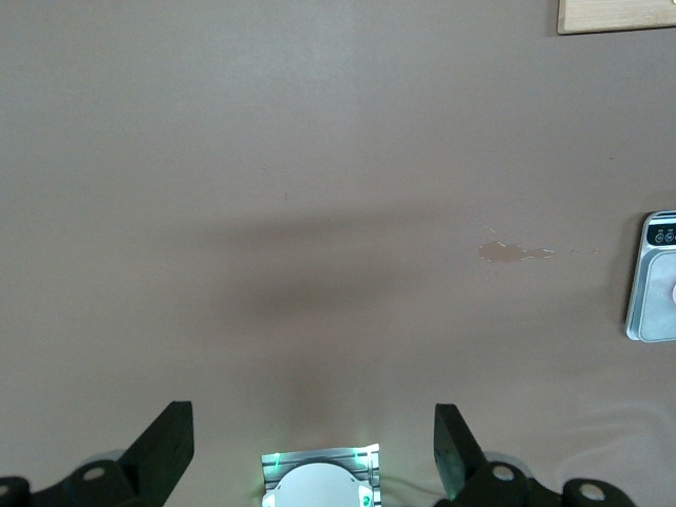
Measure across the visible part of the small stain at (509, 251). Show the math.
Physical size ≈ 11.1 cm
Edge pixels: (480, 251), (554, 251)
Size in the image = 554 - 480 = 74 px
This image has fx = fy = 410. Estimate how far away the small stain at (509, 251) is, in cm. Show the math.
Distance = focal length · physical size / size in the image = 410 · 11.1 / 74 = 61.5 cm
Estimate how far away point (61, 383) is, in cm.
60.8
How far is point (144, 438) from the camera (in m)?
0.12
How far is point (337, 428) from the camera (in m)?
0.67
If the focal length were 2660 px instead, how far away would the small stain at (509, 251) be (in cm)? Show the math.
Distance = focal length · physical size / size in the image = 2660 · 11.1 / 74 = 399.0 cm
